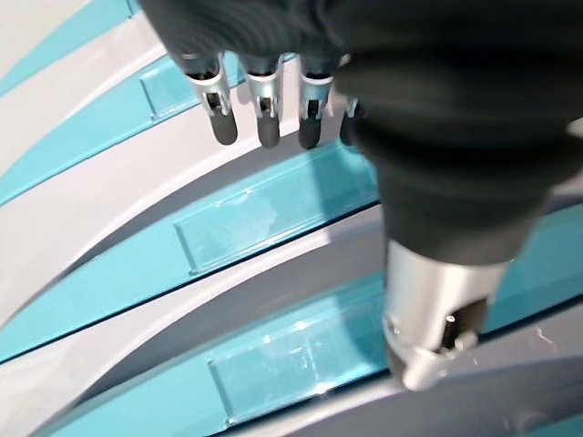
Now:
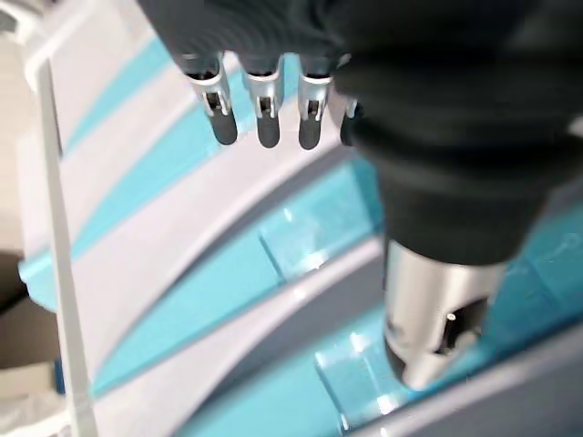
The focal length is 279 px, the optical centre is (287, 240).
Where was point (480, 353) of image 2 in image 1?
[366, 365]
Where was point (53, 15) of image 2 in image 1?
out of view
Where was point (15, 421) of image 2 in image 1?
out of view
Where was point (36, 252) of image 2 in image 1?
out of view
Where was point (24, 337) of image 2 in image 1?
out of view
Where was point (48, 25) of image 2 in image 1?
out of view
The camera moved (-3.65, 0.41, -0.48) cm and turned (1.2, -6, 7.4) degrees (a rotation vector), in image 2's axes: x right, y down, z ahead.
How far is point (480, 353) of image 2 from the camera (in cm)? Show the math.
In image 1: (366, 365)
Lens distortion: small
With the camera's turn undone = (366, 365) rotated by (-1.2, 6, -7.4) degrees = (416, 363)
Shift in x = 416 - 480 = -64 px
Pixels from centre = 416 - 287 = 129 px
Depth = (focal length * move right - pixels from centre * move ahead) / shift = (279 * (-3.65) - 129 * (-0.48)) / (-64) = (-1018.35 - (-61.92)) / (-64) = -956.43 / (-64) = 14.9 cm
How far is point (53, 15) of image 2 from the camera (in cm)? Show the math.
In image 1: out of view, so can't triangulate
Depth by eye: about 34.6 cm
